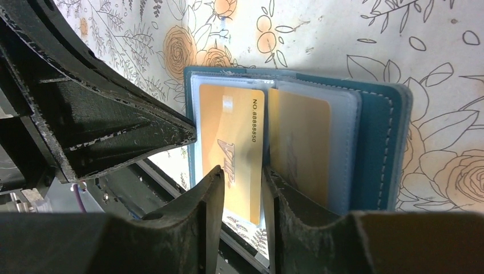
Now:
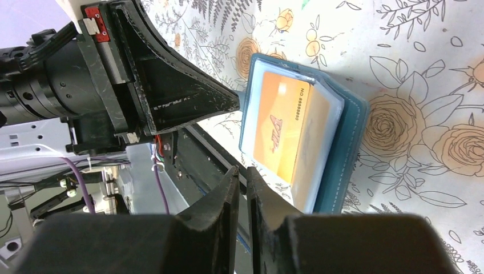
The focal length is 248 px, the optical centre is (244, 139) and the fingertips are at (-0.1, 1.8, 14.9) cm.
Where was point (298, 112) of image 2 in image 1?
[254, 132]
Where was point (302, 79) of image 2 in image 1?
[255, 85]
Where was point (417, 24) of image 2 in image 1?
[414, 12]
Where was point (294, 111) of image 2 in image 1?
[249, 131]
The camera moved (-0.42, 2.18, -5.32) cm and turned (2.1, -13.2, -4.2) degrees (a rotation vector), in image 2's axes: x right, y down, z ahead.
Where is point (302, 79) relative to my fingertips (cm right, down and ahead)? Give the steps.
Match in image 1: (255, 85)
Lens distortion: small
Corrected for the turn = (255, 85) rotated by (-2.1, 13.2, 4.2) degrees = (317, 96)
Disparity in y = 96 − 79 = 17 px
Pixels from centre = 96 − 139 = -43 px
Depth = (focal length × move down − pixels from centre × move ahead) ÷ disparity = (248 × 2.18 − (-43) × (-5.32)) ÷ 17 = (540.64 − 228.76) ÷ 17 = 311.88 ÷ 17 = 18.3 cm
Right of the camera = (x − centre x) × depth ÷ focal length = (302 − 244) × 18.3 ÷ 248 = 4.3 cm
Down from the camera = (y − centre y) × depth ÷ focal length = (79 − 139) × 18.3 ÷ 248 = -4.4 cm
From the fingertips = (right, down, depth) − fingertips = (4.3, -4.4, 18.3) − (-0.1, 1.8, 14.9) = (4.4, -6.2, 3.4) cm
Between the fingers? no
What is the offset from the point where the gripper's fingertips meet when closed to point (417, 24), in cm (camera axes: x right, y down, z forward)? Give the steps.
Match in image 1: (414, 12)
Lens distortion: small
Corrected for the turn = (414, 12) rotated by (-2.1, 13.2, 4.2) degrees = (522, 14)
Disparity in x = 522 − 417 = 105 px
Pixels from centre = 522 − 244 = 278 px
Depth = (focal length × move right − pixels from centre × move ahead) ÷ disparity = (248 × (-0.42) − 278 × (-5.32)) ÷ 105 = (-104.16 − (-1478.96)) ÷ 105 = 1374.8 ÷ 105 = 13.1 cm
Right of the camera ≈ 9.3 cm
Down from the camera ≈ -6.2 cm
From the fingertips = (right, down, depth) − fingertips = (9.3, -6.2, 13.1) − (-0.1, 1.8, 14.9) = (9.4, -8.0, -1.8) cm
Between the fingers? no
